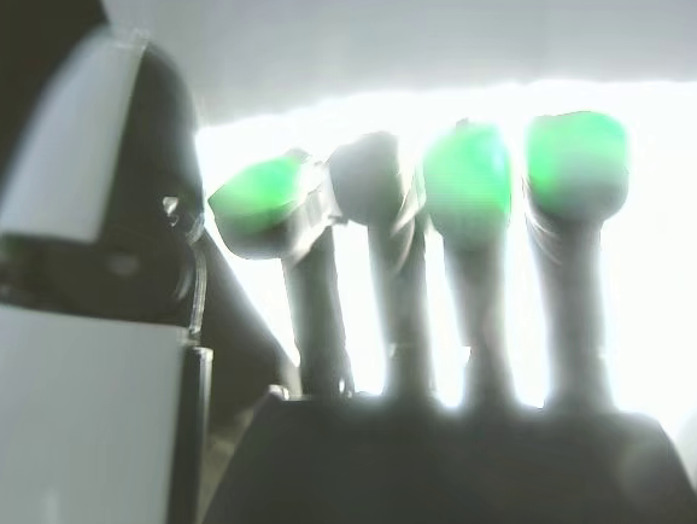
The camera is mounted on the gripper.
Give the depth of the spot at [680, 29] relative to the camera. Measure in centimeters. 19.9 cm
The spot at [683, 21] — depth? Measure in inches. 7.8 in
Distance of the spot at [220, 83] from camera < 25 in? yes
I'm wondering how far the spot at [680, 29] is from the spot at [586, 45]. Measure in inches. 1.9 in
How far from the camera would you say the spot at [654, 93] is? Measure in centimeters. 21.3 cm
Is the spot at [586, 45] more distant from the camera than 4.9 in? yes
